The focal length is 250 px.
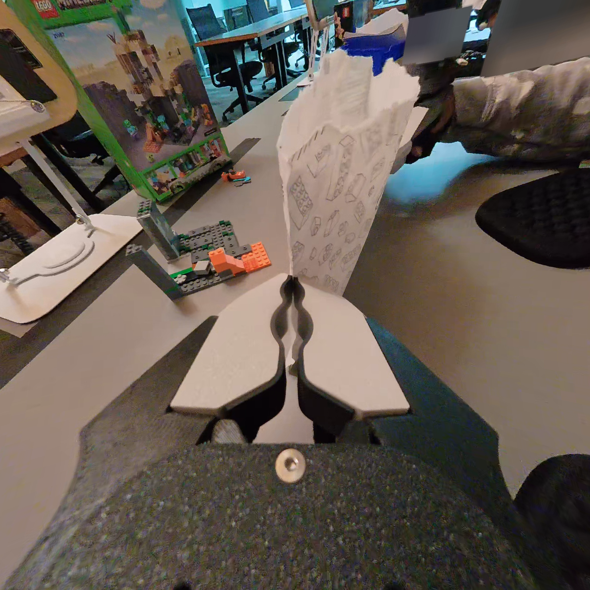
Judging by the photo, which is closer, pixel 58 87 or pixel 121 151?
pixel 58 87

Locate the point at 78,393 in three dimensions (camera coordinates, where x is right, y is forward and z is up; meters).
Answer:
(-0.207, 0.237, -0.094)

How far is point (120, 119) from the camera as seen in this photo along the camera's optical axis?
15.09 inches

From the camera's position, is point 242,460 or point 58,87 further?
point 58,87

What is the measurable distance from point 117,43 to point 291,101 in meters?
0.631

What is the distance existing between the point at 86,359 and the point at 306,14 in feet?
14.490

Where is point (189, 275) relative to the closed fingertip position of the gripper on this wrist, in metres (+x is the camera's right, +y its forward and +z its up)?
(-0.133, 0.171, 0.016)

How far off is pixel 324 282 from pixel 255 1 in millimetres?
5238

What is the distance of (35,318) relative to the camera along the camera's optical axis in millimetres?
309

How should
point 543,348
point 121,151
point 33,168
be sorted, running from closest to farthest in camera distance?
point 543,348 → point 121,151 → point 33,168

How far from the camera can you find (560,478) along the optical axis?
0.140 m

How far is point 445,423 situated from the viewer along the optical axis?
2.39 inches

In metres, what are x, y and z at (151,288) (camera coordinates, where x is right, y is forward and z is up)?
(-0.186, 0.320, 0.009)

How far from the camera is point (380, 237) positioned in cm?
31.5

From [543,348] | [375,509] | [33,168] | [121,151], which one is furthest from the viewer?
[33,168]

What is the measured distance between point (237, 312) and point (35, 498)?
0.799ft

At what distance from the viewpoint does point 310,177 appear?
0.112 metres

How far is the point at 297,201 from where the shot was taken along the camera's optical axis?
0.369ft

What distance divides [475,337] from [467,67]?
0.908 metres

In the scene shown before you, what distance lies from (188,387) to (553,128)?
0.498 m

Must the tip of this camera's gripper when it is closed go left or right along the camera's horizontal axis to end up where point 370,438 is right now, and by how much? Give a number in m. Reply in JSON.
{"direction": "right", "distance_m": 0.019}

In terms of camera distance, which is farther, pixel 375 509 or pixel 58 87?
pixel 58 87

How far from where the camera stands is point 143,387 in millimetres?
68

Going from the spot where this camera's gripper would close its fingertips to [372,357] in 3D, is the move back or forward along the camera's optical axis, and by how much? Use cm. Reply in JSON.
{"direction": "back", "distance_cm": 6.5}

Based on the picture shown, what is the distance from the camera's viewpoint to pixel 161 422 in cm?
6.0

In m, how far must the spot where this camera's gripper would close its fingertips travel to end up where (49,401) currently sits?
0.276

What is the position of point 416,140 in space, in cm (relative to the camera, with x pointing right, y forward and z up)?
(13.9, 28.3, 17.7)
